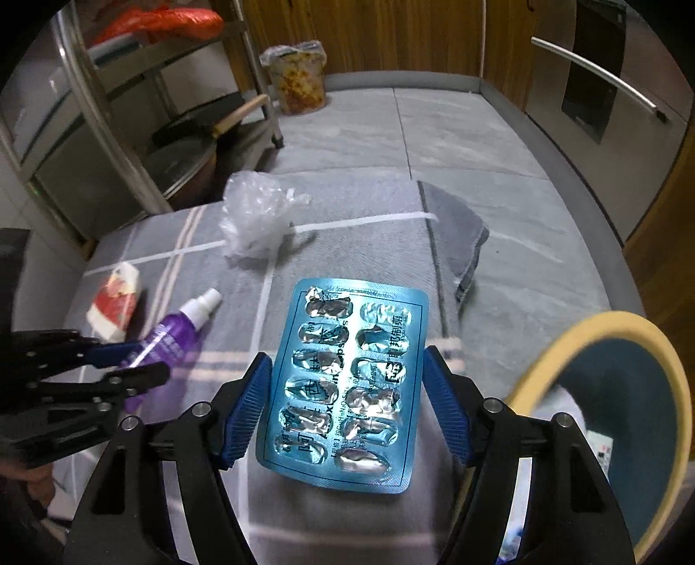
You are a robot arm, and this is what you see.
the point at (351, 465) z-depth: 0.090 m
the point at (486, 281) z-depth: 0.445 m
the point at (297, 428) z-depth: 0.099 m
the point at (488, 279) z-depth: 0.447 m
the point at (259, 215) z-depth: 0.191 m
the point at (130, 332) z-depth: 0.205 m
